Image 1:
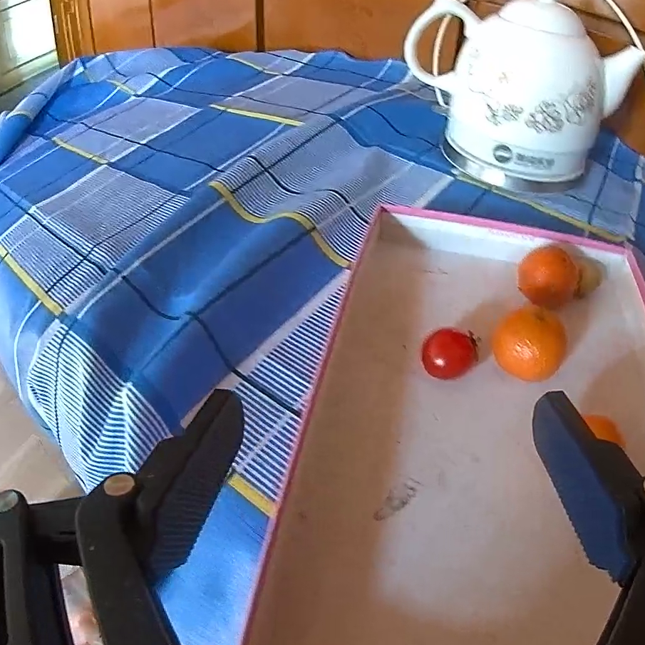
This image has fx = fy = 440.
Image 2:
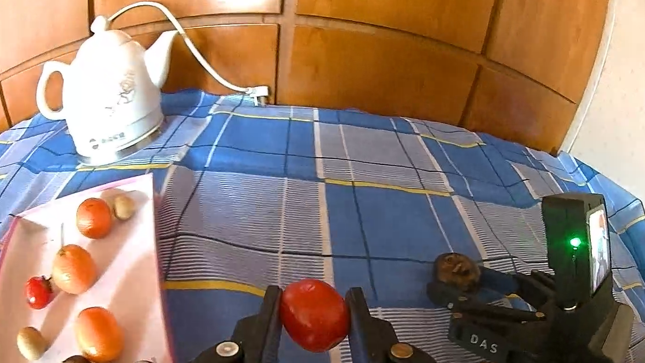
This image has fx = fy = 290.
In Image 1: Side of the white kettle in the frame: right.
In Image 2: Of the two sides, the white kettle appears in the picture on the left.
